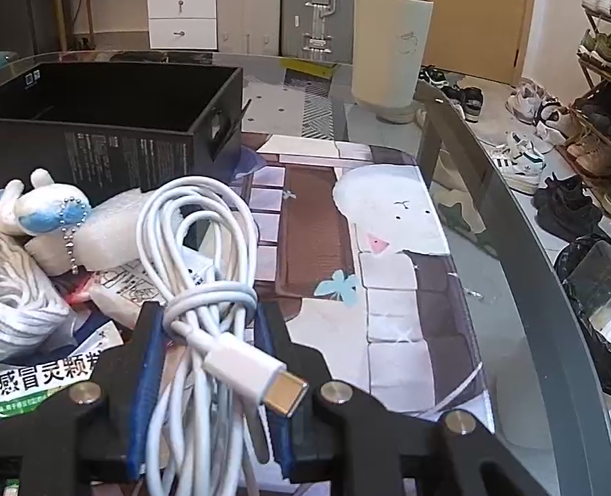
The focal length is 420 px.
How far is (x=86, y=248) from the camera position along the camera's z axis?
16.5 cm

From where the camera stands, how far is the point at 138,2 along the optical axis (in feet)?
6.491

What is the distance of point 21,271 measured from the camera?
0.155 metres

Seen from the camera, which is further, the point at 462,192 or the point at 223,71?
the point at 462,192

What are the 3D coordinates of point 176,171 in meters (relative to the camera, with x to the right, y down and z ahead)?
(-0.063, -0.037, 0.194)

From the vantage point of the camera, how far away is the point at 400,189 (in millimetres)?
310

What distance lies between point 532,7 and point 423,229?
8.481 feet

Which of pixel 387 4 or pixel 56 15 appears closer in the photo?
pixel 387 4

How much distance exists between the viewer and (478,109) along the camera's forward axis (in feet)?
5.348

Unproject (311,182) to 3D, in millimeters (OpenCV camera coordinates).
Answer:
(5, -47, 304)

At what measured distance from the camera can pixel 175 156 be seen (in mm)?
189

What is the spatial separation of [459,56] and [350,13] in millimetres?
947

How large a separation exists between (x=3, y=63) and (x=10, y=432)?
2.811 feet

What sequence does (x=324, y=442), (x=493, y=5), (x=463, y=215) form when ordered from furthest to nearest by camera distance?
(x=493, y=5), (x=463, y=215), (x=324, y=442)

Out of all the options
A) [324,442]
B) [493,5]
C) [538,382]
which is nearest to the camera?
[324,442]

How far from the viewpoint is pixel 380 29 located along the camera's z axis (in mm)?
370

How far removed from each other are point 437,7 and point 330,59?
0.880m

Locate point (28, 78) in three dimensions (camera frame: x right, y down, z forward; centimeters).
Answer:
(-21.5, -13.4, 25.6)

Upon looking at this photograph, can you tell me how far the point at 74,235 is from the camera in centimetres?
16.6

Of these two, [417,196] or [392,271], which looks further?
[417,196]

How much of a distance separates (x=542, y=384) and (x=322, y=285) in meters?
0.138

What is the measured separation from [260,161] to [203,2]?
5.738ft

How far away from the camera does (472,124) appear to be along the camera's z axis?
1.636 meters
